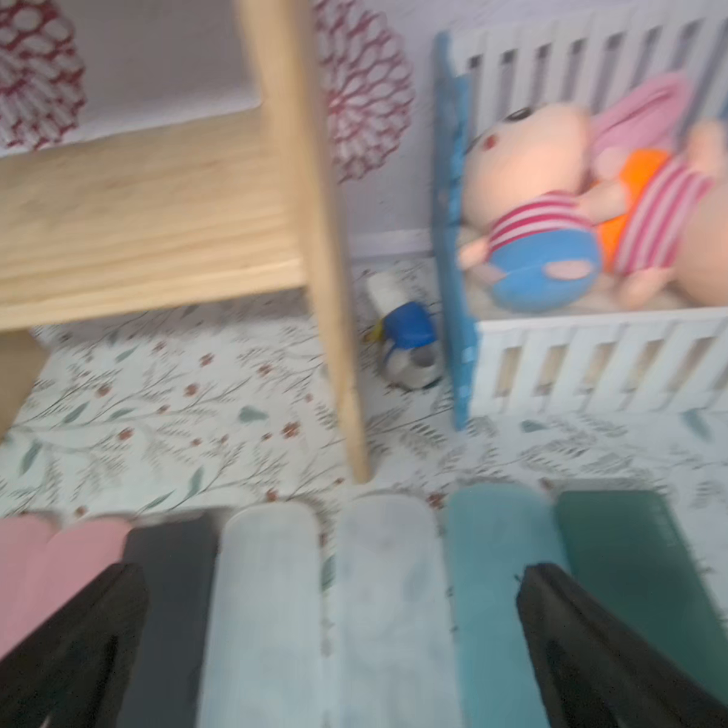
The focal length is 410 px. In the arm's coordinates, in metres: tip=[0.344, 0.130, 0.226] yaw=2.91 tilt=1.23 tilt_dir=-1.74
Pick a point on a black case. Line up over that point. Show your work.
Black case: pixel (177, 566)
Going straight down, the gripper lands at: (388, 702)
Error right in the image ≈ -0.148 m
Error up in the image ≈ 0.071 m
Image right, in the arm's axes = (cos(yaw), sin(yaw)) = (cos(2.91), sin(2.91)) = (-0.973, 0.230)
Image up, in the arm's axes = (-sin(yaw), cos(yaw)) = (-0.230, -0.973)
Move = error right × image right + error up × image up = -0.148 × (-0.973, 0.230) + 0.071 × (-0.230, -0.973) = (0.128, -0.103) m
New position = tip + move = (0.344, 0.130) + (0.128, -0.103) = (0.472, 0.027) m
Distance to move = √(0.128² + (-0.103)²) = 0.164 m
Lined up already (within 0.02 m)? 0.164 ≥ 0.02, so no
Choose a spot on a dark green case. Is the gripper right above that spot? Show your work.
Dark green case: pixel (636, 566)
Going straight down, the gripper lands at: (388, 702)
Error right in the image ≈ 0.161 m
Error up in the image ≈ 0.059 m
Image right, in the arm's axes = (cos(yaw), sin(yaw)) = (cos(2.91), sin(2.91)) = (-0.973, 0.230)
Image up, in the arm's axes = (-sin(yaw), cos(yaw)) = (-0.230, -0.973)
Move = error right × image right + error up × image up = 0.161 × (-0.973, 0.230) + 0.059 × (-0.230, -0.973) = (-0.170, -0.020) m
New position = tip + move = (0.344, 0.130) + (-0.170, -0.020) = (0.174, 0.110) m
Distance to move = √((-0.170)² + (-0.020)²) = 0.171 m
Lined up (within 0.02 m)? 0.171 ≥ 0.02, so no
